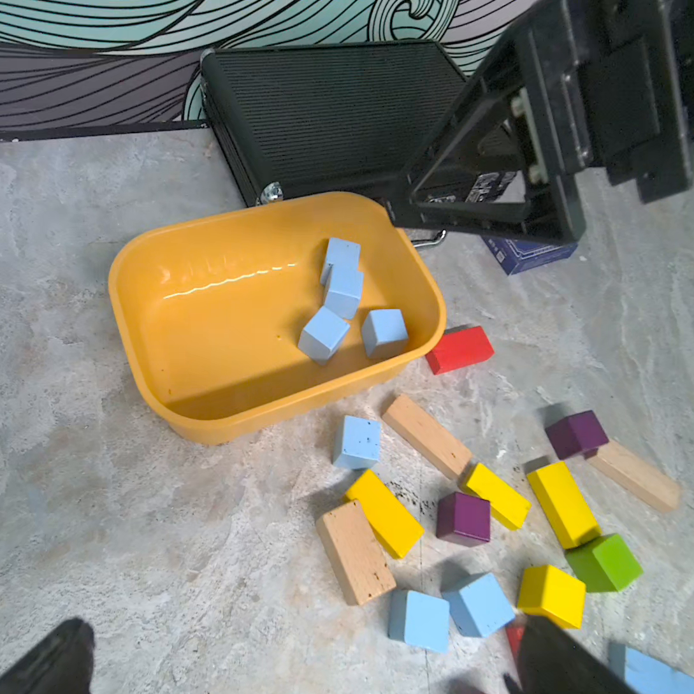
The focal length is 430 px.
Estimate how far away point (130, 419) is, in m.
0.336
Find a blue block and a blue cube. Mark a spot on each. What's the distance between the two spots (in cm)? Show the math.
Blue block: at (480, 607), depth ≈ 29.0 cm
Blue cube: at (323, 334), depth ≈ 35.6 cm
Difference in the image plane ≈ 20.8 cm
Depth difference = 35.6 - 29.0 = 6.6 cm
Distance = √(difference in the image plane² + depth difference²) = √(20.8² + 6.6²) = 21.8 cm
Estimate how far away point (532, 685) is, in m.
0.089
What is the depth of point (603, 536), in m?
0.339
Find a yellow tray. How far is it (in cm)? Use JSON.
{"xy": [213, 283], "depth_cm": 39.0}
